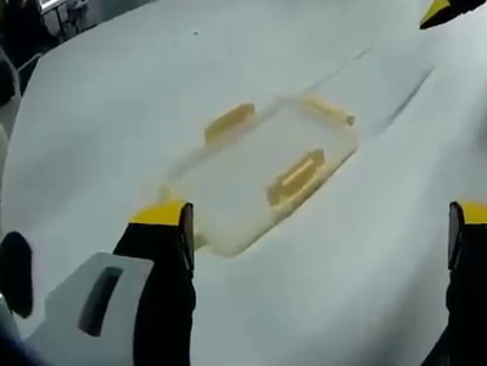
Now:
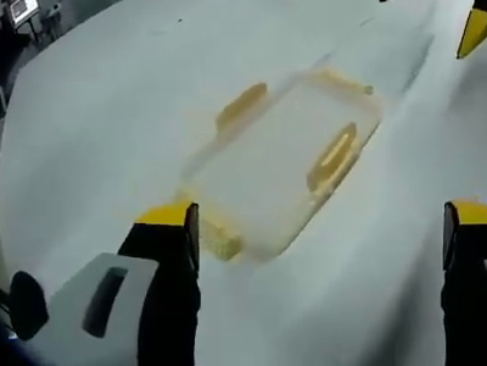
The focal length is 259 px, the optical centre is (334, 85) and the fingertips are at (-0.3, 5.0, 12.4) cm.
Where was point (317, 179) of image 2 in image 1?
[279, 195]
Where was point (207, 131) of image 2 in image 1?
[197, 138]
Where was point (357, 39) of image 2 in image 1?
[353, 69]
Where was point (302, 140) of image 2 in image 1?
[277, 159]
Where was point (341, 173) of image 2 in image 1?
[305, 194]
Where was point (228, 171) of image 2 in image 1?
[208, 177]
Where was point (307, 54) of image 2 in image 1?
[304, 78]
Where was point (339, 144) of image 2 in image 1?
[302, 167]
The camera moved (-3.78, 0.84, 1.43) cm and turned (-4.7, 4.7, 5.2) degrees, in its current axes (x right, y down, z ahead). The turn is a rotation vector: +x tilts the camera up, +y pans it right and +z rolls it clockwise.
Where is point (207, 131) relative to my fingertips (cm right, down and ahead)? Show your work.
In image 1: (197, 138)
Lens distortion: too large to triangulate
Depth ≈ 22.4 cm
Right of the camera ≈ -12.1 cm
Down from the camera ≈ 4.4 cm
Offset = (right, down, depth) - fingertips = (-12.1, 4.4, 22.4) - (-0.3, 5.0, 12.4) = (-11.8, -0.6, 10.0) cm
Between the fingers? no
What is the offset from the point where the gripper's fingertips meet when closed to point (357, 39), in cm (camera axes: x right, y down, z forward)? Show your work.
In image 1: (353, 69)
Lens distortion: small
With the camera's turn undone = (353, 69) rotated by (4.7, -4.7, -5.2) degrees = (329, 47)
Shift in x = 329 - 357 = -28 px
Pixels from centre = 329 - 334 = -5 px
Depth = (focal length * move right - pixels from centre * move ahead) / shift = (259 * (-3.78) - (-5) * 1.43) / (-28) = (-979.02 - (-7.15)) / (-28) = -971.87 / (-28) = 34.7 cm
Right of the camera = (x - centre x) * depth / focal length = (357 - 334) * 34.7 / 259 = 3.1 cm
Down from the camera = (y - centre y) * depth / focal length = (39 - 85) * 34.7 / 259 = -6.2 cm
Offset = (right, down, depth) - fingertips = (3.1, -6.2, 34.7) - (-0.3, 5.0, 12.4) = (3.4, -11.2, 22.3) cm
Between the fingers? no
